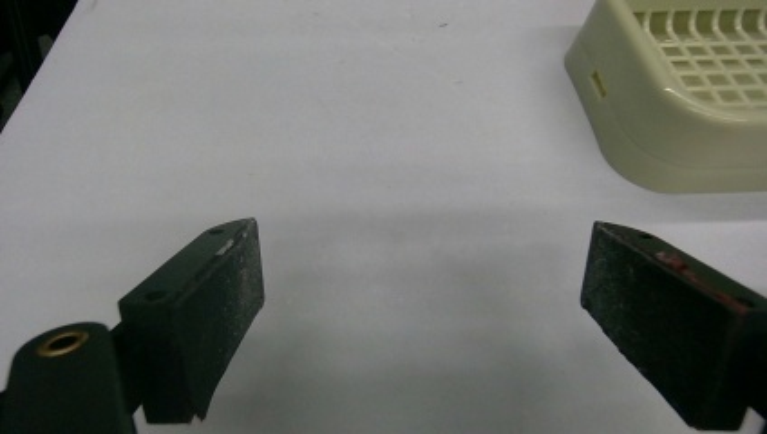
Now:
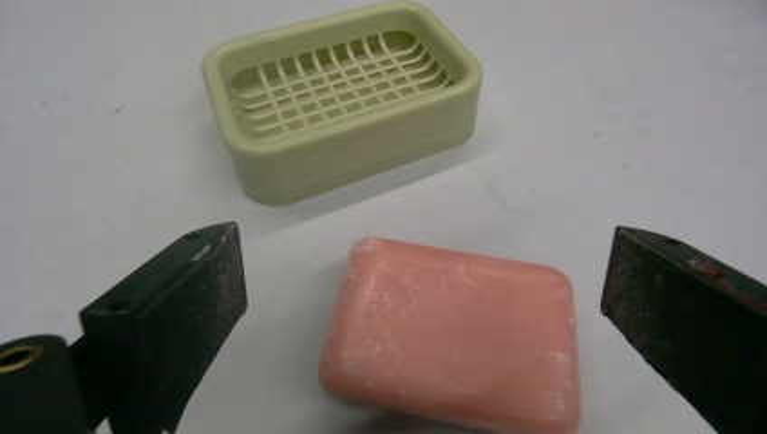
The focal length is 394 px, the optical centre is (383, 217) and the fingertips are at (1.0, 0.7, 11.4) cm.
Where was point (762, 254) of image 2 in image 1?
out of view
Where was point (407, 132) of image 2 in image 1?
out of view
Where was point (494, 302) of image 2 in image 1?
out of view
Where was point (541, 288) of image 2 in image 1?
out of view
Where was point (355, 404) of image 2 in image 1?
out of view
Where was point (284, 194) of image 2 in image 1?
[680, 180]
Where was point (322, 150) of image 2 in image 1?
out of view
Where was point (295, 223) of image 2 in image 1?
[682, 220]
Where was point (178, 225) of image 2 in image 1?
[527, 175]
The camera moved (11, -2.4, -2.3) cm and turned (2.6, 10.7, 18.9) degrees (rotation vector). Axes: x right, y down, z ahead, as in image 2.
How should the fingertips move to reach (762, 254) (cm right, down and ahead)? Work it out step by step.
Same point in image 1: out of view, so can't triangulate
Depth ≈ 16.5 cm
Right of the camera = (x − centre x) × depth ÷ focal length = (762 − 383) × 16.5 ÷ 394 = 15.9 cm
Down from the camera = (y − centre y) × depth ÷ focal length = (254 − 217) × 16.5 ÷ 394 = 1.5 cm
From the fingertips = (right, down, depth) − fingertips = (15.9, 1.5, 16.5) − (1.0, 0.7, 11.4) = (14.9, 0.8, 5.1) cm
Would closing now pinch that exact spot? no
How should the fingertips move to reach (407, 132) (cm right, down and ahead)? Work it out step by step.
Same point in image 1: out of view, so can't triangulate
Depth ≈ 17.7 cm
Right of the camera = (x − centre x) × depth ÷ focal length = (407 − 383) × 17.7 ÷ 394 = 1.1 cm
Down from the camera = (y − centre y) × depth ÷ focal length = (132 − 217) × 17.7 ÷ 394 = -3.8 cm
From the fingertips = (right, down, depth) − fingertips = (1.1, -3.8, 17.7) − (1.0, 0.7, 11.4) = (0.1, -4.5, 6.3) cm
Would closing now pinch that exact spot? no
